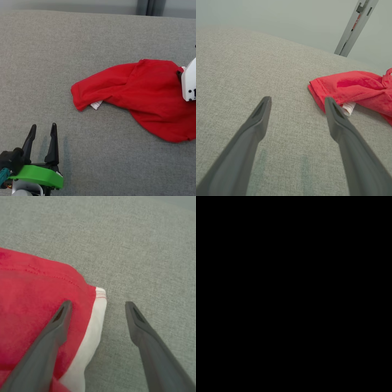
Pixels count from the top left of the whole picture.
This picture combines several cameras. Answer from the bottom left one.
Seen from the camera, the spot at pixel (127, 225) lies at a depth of 160 millimetres.
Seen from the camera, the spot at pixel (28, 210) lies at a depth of 157 millimetres.
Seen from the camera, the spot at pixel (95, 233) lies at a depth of 152 millimetres.
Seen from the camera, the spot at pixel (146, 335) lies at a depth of 76 millimetres.
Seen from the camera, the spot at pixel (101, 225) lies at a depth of 156 millimetres.
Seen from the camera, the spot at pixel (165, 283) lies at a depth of 140 millimetres.
